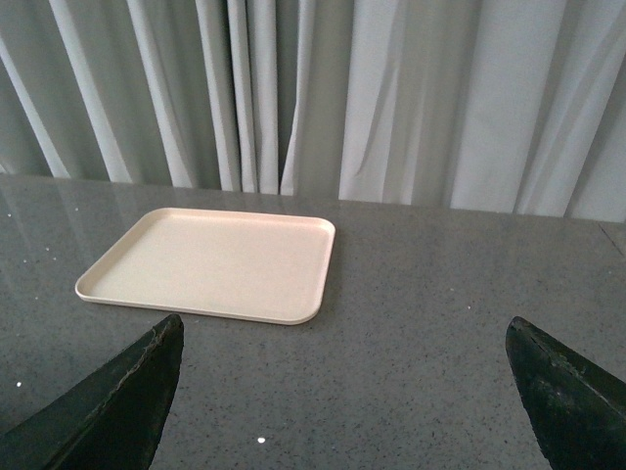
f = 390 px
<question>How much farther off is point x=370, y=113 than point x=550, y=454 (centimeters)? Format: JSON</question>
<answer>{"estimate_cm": 48.3}</answer>
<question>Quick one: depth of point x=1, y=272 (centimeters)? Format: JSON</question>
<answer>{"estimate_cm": 51.1}</answer>
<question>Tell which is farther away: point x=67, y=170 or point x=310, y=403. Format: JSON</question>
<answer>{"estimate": "point x=67, y=170"}</answer>
